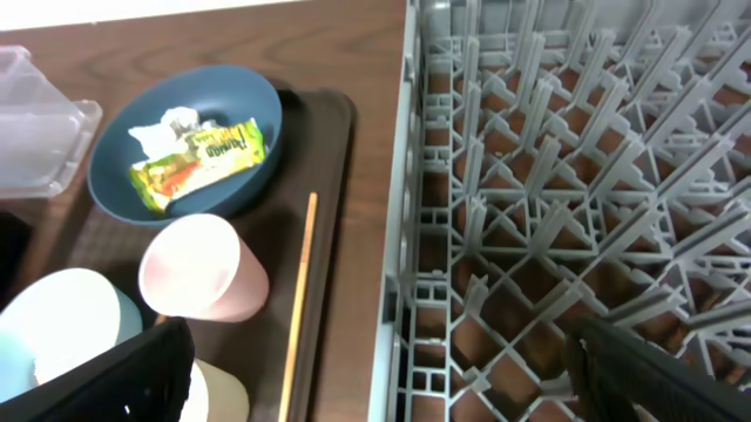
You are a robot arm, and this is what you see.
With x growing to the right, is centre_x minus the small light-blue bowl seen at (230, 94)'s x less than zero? no
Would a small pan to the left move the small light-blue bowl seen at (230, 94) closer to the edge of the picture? no
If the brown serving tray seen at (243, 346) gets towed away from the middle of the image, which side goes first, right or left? left
